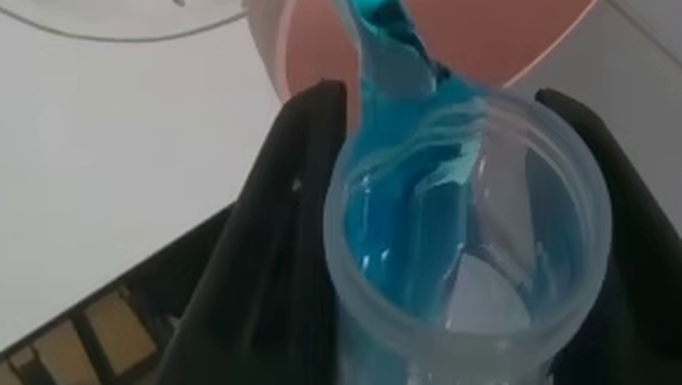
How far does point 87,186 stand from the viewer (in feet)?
1.02

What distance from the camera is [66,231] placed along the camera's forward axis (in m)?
0.33

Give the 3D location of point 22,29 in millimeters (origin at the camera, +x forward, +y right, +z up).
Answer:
(233, -97, 50)

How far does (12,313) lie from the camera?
0.35 m

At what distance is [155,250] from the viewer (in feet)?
1.26

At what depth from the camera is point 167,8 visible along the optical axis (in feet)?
0.85

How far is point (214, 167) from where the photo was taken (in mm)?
356

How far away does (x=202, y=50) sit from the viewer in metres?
0.29

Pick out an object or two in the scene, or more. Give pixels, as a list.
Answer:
- tube (460, 280)

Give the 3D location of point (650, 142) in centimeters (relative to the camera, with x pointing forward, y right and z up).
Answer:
(44.8, 18.6, 3.0)

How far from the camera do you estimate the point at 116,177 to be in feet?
1.04

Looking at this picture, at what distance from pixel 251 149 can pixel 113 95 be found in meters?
0.09
